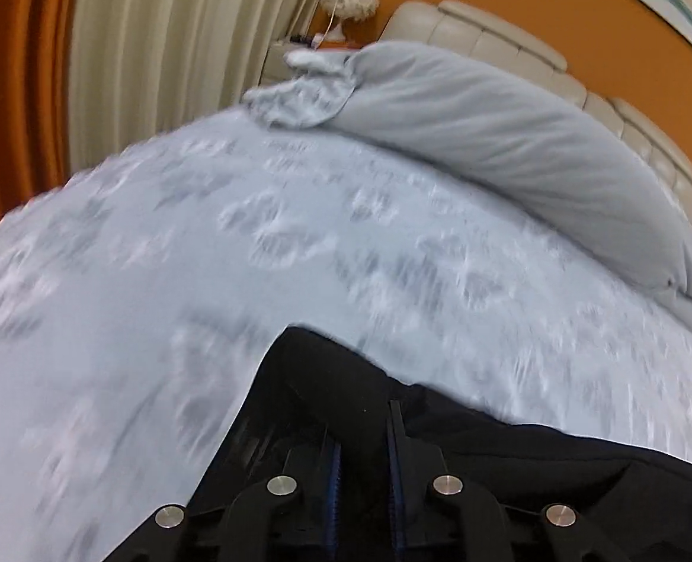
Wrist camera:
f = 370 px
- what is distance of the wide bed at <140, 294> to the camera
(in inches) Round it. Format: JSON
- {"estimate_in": 12}
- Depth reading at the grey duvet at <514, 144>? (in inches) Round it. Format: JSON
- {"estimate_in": 25}
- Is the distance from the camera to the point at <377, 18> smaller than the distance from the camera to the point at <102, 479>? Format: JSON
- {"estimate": false}
